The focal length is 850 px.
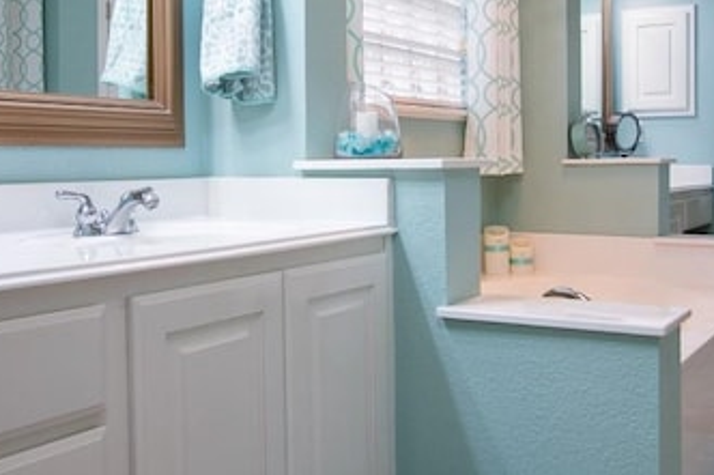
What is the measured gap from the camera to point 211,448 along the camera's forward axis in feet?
4.73

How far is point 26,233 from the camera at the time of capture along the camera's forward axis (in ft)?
5.72

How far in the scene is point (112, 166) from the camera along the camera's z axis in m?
1.99

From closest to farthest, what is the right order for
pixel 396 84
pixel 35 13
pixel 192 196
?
pixel 35 13, pixel 192 196, pixel 396 84

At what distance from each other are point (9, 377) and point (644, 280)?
2544mm

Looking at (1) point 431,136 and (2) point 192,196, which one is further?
(1) point 431,136

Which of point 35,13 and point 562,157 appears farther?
point 562,157

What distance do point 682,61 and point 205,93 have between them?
3.26 meters

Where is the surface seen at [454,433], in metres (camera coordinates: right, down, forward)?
(0.21, 0.42, 1.85)

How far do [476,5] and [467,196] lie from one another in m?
1.28

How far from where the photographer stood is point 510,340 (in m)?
1.77

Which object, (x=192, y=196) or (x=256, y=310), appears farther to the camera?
(x=192, y=196)

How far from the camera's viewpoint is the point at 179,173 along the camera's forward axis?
2148mm

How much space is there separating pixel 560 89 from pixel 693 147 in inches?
67.1

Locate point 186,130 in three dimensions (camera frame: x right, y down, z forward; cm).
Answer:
(-44, -28, 216)

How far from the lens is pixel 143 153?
2.06m

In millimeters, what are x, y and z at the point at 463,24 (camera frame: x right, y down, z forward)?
(386, -774, 3011)

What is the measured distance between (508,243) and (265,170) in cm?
140

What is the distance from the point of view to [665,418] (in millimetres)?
1617

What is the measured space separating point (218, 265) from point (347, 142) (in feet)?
2.45

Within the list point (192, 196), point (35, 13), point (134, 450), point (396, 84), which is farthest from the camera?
point (396, 84)

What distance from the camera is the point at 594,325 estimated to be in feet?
5.39

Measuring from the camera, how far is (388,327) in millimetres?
1901
